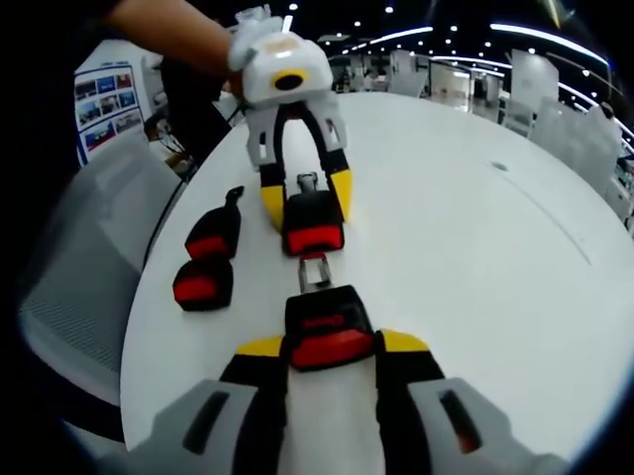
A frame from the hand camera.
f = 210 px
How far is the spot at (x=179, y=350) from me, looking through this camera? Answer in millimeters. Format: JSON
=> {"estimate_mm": 123}
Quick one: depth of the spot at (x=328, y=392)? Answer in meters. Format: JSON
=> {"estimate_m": 0.101}
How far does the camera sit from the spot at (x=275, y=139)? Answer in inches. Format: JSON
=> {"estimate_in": 7.1}
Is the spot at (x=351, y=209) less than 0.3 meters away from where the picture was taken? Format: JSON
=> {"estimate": true}
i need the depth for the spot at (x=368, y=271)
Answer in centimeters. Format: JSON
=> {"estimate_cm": 16.3}
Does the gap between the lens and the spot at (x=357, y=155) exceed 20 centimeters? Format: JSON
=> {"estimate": true}
